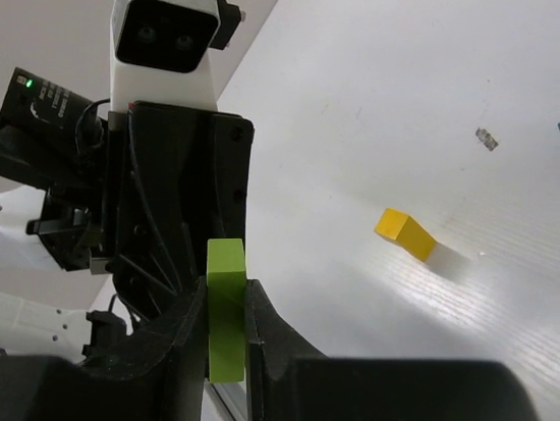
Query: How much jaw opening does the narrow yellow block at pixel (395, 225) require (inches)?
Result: 1.0
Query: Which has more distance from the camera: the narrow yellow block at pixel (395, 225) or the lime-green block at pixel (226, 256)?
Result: narrow yellow block
